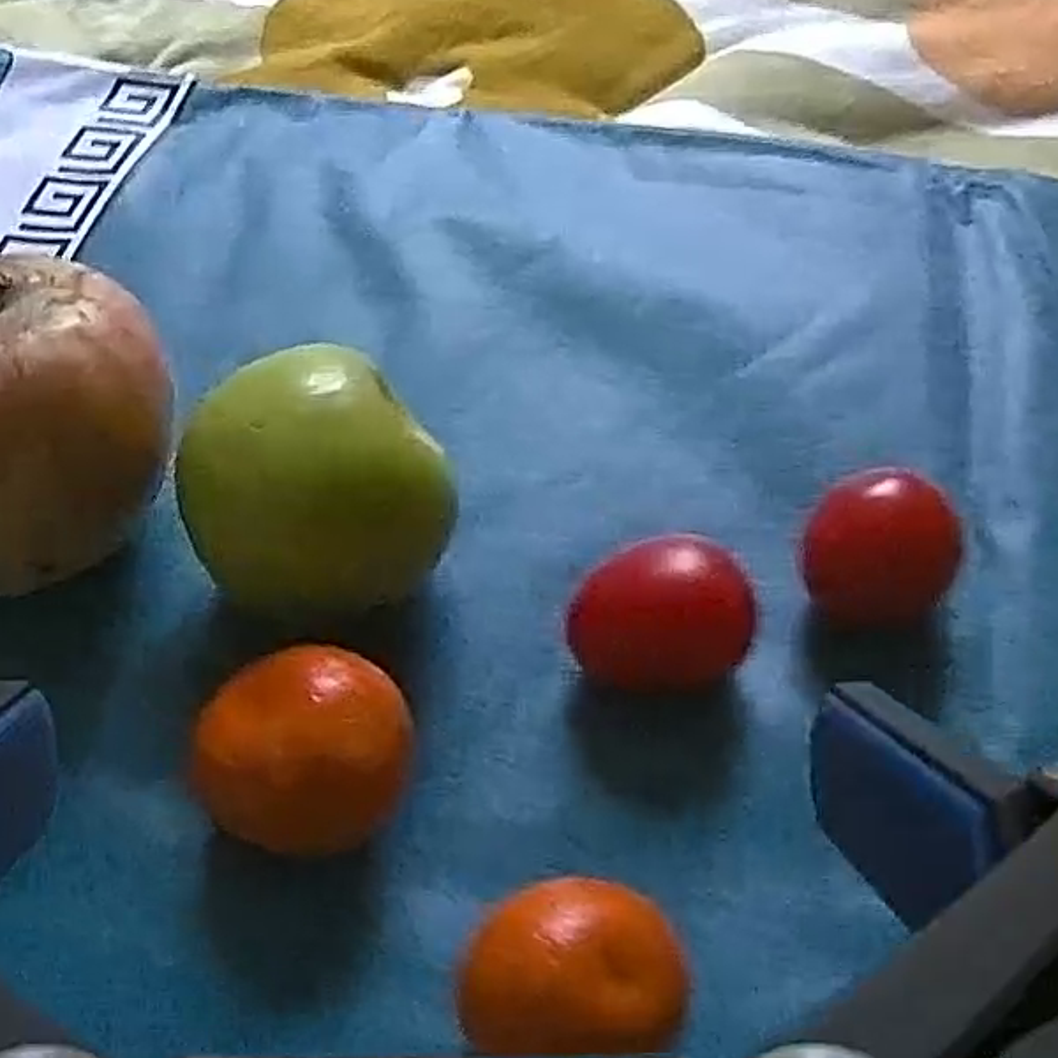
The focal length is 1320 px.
When the green apple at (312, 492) is dragged toward the photo's centre, which side of it trails, right or left?
Left.

Does the tangerine at (302, 748) fall inside the right half of the frame?
No.

Which of the green apple or the tangerine at (302, 748) has the larger y coordinate if y increases upward in the image?
The green apple.

